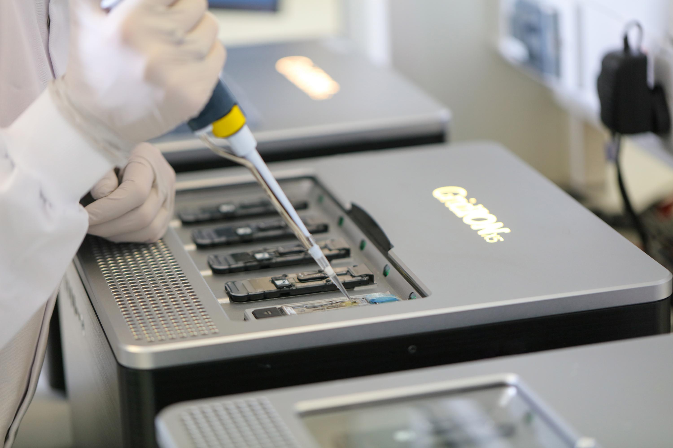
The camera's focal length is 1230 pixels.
[request] would the black power adapter near x=631, y=92 be more than 4 inches across
[reply] no
[request] wondering how long the black power adapter near x=631, y=92 is
No need to be exact.
[reply] 4 inches
[request] Of the black power adapter near x=631, y=92 and the pipette near x=248, y=156, which sits deeper in the scene?
[reply] the black power adapter
